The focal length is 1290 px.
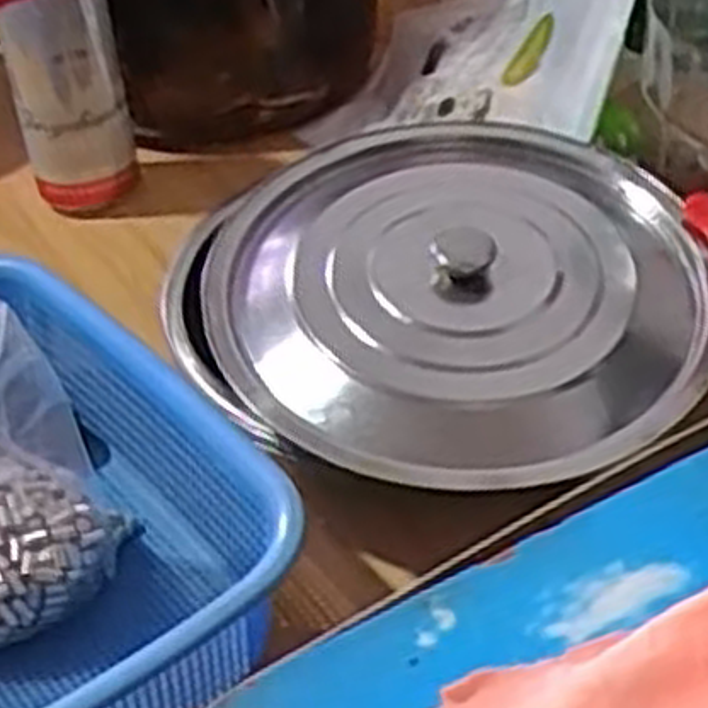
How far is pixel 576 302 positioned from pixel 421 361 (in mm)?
70

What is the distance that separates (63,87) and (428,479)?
38.3 cm

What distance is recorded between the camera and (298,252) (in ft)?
2.00

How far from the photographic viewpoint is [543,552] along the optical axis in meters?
0.46

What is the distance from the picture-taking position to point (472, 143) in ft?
2.10

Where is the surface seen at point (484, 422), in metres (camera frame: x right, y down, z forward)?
(0.052, 0.028, 0.521)

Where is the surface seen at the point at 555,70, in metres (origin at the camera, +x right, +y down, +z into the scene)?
(0.111, -0.155, 0.724)

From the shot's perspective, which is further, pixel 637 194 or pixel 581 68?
pixel 581 68

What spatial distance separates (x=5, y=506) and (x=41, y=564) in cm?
3.4

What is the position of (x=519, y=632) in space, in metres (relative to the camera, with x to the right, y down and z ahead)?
(0.056, 0.094, 0.433)

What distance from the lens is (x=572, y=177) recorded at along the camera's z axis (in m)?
0.63

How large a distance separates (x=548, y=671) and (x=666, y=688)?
0.04 meters

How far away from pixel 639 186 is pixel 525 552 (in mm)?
214

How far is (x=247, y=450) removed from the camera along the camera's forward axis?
0.54m

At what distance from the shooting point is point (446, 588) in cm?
45.1

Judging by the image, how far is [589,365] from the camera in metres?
0.54

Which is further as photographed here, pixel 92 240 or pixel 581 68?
pixel 92 240

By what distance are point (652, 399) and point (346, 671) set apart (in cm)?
19.2

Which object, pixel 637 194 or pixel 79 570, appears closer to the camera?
pixel 79 570

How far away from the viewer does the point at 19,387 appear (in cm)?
50.3

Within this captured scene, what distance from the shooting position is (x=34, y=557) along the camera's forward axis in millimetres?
511

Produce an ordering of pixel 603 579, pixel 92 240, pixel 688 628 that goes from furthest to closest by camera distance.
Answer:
pixel 92 240 > pixel 603 579 > pixel 688 628

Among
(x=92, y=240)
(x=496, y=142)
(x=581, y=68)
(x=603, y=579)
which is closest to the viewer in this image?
(x=603, y=579)
